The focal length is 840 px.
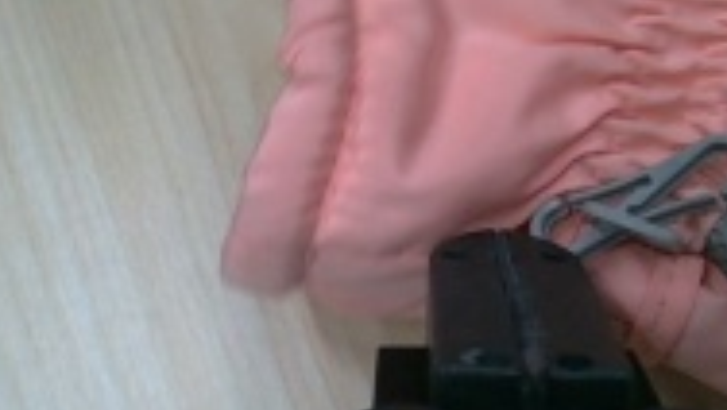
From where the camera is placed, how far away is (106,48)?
170mm

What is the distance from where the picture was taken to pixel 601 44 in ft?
0.35

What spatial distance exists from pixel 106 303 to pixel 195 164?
0.03 meters

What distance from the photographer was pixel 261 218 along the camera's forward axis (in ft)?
0.35

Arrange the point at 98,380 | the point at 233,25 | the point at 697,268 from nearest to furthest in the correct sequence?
the point at 697,268 → the point at 98,380 → the point at 233,25

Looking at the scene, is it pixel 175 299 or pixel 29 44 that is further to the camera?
pixel 29 44

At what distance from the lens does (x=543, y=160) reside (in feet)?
0.34

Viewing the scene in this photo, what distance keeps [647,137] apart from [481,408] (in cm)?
4.6

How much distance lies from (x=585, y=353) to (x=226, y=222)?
0.09m

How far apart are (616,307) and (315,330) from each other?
60 mm

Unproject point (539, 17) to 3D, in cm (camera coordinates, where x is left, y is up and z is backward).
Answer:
(-2.2, 2.3, -10.4)

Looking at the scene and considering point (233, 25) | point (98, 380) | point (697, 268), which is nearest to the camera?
point (697, 268)

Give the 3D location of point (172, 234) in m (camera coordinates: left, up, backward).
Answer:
(0.033, -0.005, -0.151)

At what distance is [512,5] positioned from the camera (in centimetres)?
10.4

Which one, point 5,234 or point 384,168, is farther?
point 5,234

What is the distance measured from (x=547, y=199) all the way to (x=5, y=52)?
122mm

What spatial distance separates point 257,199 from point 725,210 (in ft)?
0.19

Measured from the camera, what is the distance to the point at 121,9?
173 mm

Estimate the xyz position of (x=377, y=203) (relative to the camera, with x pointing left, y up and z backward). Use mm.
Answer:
(-2, 0, -102)

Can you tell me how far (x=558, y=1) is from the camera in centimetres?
10.5

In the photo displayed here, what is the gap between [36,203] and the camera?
0.516 ft

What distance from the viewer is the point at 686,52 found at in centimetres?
10.5

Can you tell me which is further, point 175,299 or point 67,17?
point 67,17
